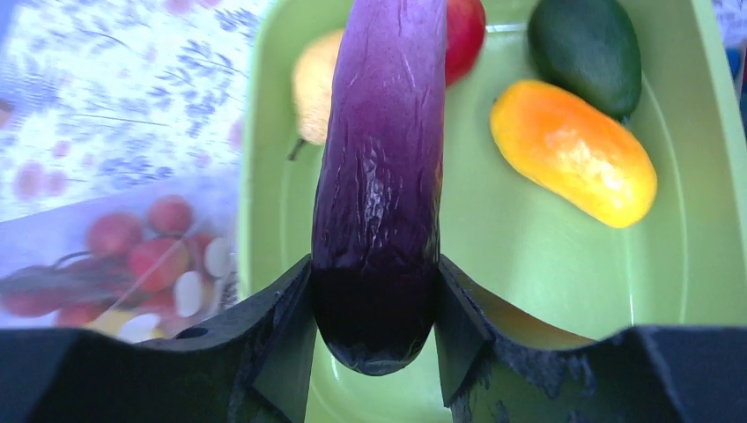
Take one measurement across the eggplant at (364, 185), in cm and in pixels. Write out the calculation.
Actual span ≈ 3.8 cm
Edge pixels: (318, 183), (440, 189)
Span in pixels = √((440 − 318)² + (189 − 183)²) = 122 px
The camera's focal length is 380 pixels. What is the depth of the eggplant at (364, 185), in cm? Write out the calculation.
Distance = focal length × actual span ÷ span in pixels = 380 × 3.8 ÷ 122 = 11.8 cm
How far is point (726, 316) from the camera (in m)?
0.191
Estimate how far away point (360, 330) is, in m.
0.117
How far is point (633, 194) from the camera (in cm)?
22.4
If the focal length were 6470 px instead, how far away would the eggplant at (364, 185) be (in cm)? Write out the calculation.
Distance = focal length × actual span ÷ span in pixels = 6470 × 3.8 ÷ 122 = 201.5 cm
